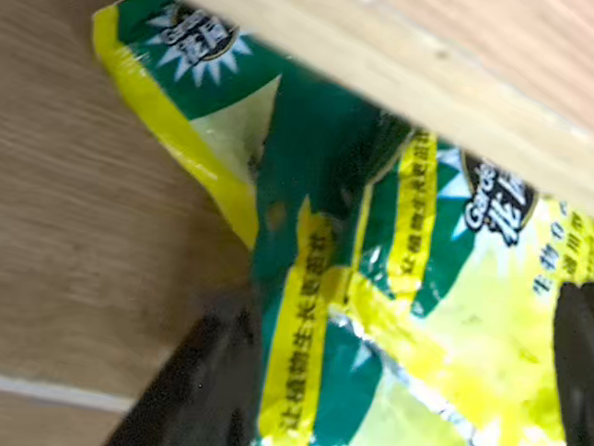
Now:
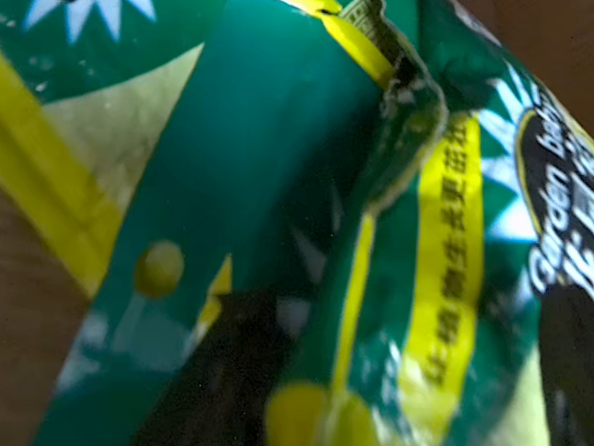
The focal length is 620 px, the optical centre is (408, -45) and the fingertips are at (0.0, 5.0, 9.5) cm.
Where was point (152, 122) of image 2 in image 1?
[240, 131]
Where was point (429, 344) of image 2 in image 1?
[404, 252]
